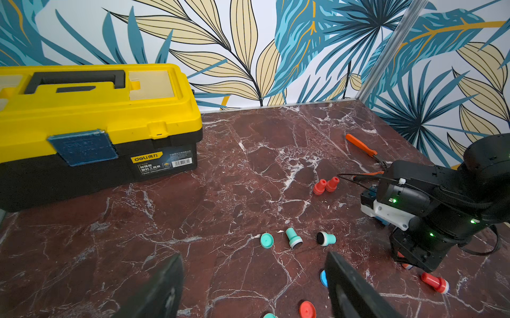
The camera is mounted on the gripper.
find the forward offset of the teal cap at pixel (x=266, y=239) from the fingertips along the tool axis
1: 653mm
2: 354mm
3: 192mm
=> 3
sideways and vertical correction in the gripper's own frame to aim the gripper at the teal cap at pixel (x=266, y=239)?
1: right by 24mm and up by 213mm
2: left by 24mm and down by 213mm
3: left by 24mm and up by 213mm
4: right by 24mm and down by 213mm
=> 4
